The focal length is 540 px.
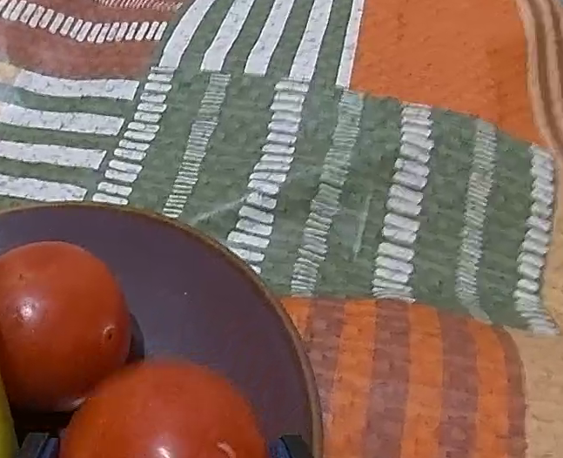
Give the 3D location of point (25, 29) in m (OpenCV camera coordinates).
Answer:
(-0.149, -0.130, 0.291)

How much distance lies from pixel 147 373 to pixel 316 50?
231 mm

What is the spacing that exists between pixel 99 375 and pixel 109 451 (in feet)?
0.145

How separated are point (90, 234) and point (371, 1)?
248mm

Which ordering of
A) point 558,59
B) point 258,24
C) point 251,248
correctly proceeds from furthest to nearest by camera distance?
point 558,59 > point 258,24 > point 251,248

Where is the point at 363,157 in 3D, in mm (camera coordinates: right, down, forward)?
(39, -34, 249)

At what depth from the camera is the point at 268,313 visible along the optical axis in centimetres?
16.1

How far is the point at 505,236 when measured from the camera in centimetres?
24.9

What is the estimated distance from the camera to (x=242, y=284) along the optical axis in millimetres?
170

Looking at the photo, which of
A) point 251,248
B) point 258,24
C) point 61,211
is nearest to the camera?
point 61,211

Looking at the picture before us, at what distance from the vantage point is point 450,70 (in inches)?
11.48

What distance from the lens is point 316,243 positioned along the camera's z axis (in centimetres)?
23.8

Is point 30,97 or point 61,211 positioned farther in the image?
point 30,97

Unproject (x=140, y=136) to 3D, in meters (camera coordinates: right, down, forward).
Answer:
(-0.070, -0.048, 0.265)

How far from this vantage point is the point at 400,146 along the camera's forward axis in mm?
252

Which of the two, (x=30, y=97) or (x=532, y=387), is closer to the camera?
(x=532, y=387)

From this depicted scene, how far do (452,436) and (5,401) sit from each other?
0.128 metres

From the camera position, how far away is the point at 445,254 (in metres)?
0.245

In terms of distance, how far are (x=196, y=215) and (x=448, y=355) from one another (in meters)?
0.122

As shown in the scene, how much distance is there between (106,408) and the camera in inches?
4.00

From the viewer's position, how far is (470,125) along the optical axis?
262 mm

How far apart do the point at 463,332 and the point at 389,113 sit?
121 mm

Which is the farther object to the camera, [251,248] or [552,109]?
[552,109]
